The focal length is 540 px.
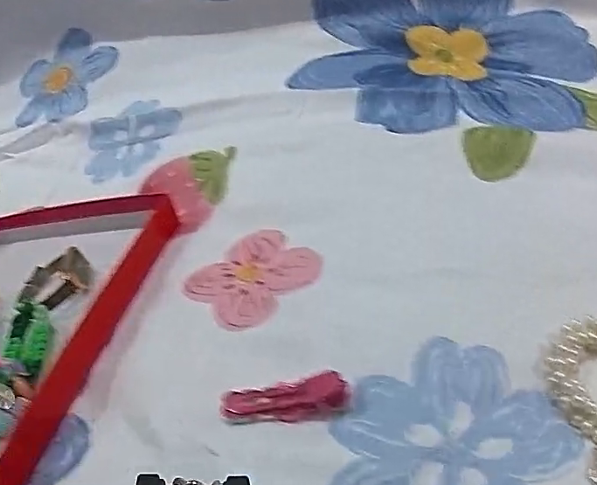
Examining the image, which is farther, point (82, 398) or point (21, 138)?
point (21, 138)

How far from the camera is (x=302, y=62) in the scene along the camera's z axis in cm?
50.3

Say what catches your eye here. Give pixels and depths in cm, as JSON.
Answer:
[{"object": "pink hair clip", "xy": [290, 399], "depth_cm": 23.5}]

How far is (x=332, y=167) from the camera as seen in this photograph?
14.96 inches

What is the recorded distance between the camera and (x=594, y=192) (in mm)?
311

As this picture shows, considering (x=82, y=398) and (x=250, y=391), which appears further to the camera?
(x=82, y=398)

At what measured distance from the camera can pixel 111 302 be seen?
0.312 metres

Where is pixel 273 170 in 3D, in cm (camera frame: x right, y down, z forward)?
(-1.7, -5.3, 39.6)

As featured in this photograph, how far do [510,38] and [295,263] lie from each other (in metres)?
0.321

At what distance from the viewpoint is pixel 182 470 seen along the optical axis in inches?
8.72

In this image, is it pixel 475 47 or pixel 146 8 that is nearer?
pixel 475 47

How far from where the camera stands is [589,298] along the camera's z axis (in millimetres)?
249

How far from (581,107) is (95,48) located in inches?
19.92

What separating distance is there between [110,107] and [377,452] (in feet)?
1.516

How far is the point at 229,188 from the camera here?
1.299ft

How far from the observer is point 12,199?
1.627 ft

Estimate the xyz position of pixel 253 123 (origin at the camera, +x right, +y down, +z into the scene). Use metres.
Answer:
(-0.035, -0.101, 0.450)

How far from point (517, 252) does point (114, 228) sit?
297 millimetres
